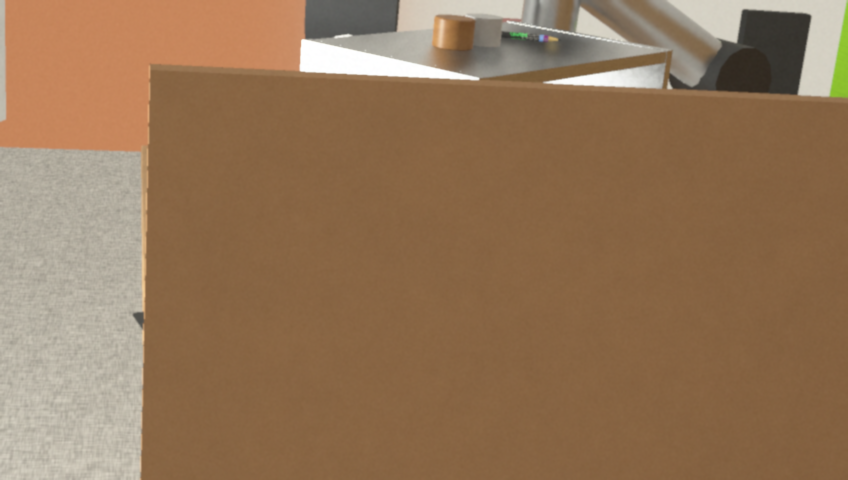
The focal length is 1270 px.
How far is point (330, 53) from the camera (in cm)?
125.0
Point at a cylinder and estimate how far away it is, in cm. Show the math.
Location: (487, 29)
Opposite edges: (484, 14), (484, 46)
Size in the image = 46 - 14 = 32 px
Real size: about 3.3 cm
Depth = focal length * real size / size in the image = 1270 * 3.3 / 32 = 131.0 cm
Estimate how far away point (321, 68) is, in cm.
126.1
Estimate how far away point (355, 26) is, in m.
1.615
